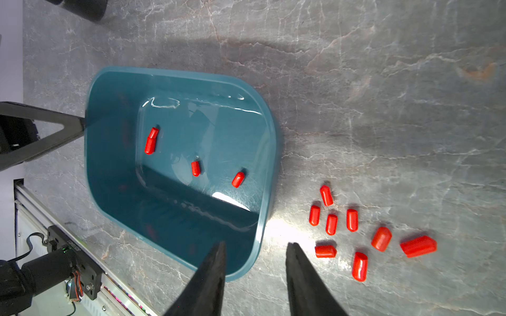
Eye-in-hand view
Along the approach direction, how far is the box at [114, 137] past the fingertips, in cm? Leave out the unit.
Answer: 16.3
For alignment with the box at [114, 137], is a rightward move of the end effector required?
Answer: no
